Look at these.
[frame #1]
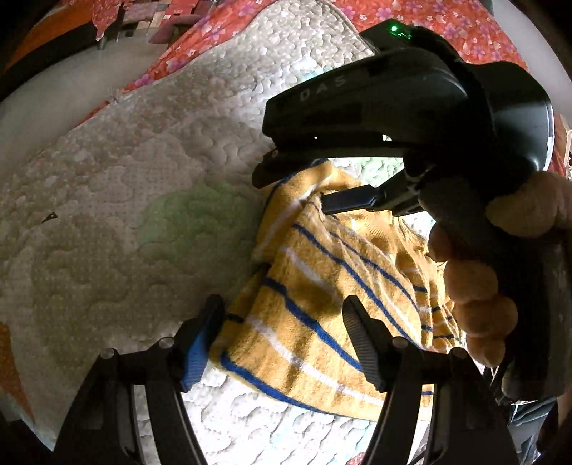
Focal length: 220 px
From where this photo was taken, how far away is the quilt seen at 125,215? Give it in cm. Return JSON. {"estimate_cm": 11.3}
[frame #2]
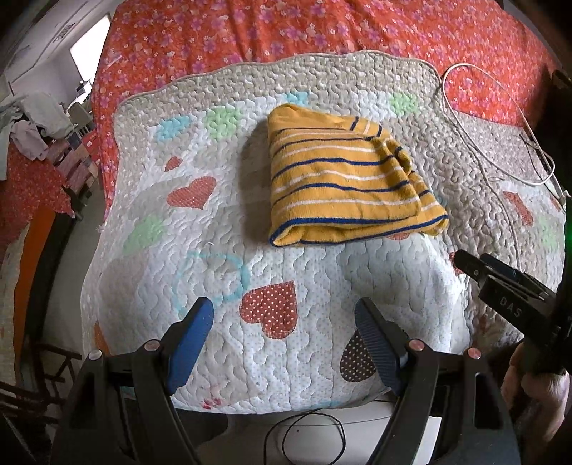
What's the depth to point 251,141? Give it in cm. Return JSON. {"estimate_cm": 40.6}
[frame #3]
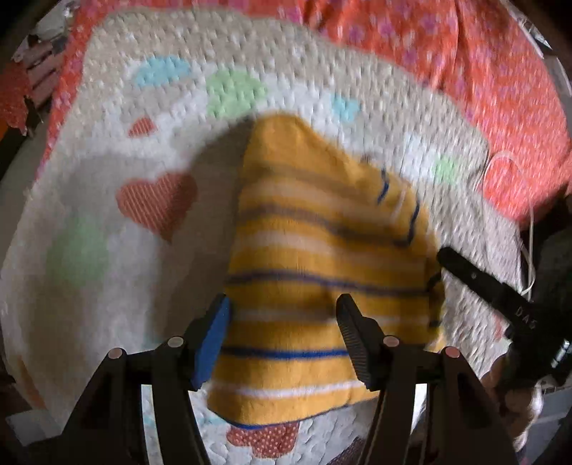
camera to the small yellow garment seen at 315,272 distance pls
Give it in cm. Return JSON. {"estimate_cm": 13.0}
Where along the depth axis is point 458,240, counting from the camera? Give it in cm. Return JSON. {"estimate_cm": 31.7}
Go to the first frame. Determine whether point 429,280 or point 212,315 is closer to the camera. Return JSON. {"estimate": "point 212,315"}
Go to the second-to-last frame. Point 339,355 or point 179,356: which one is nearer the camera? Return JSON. {"estimate": "point 179,356"}
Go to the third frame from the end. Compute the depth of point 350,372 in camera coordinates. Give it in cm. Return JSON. {"estimate_cm": 11.1}
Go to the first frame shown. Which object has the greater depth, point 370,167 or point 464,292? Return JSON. {"estimate": "point 370,167"}
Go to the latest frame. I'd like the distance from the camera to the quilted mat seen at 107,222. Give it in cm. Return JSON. {"estimate_cm": 16.6}
